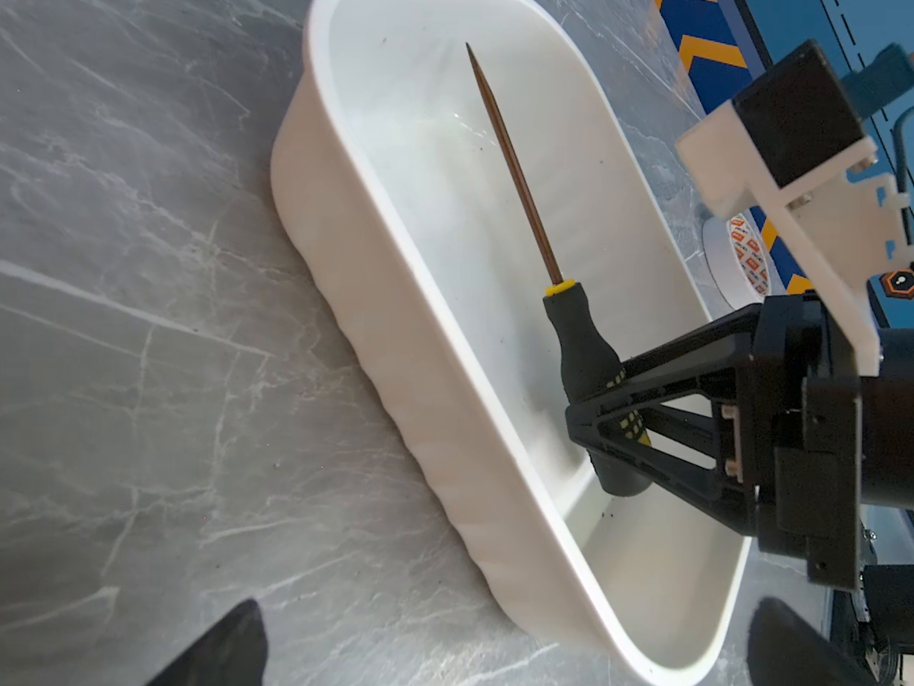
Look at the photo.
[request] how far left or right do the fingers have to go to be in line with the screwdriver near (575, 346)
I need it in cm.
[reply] right by 2.8 cm
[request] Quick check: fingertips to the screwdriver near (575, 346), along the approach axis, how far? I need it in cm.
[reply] 13.5 cm
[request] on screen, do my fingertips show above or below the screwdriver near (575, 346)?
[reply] below
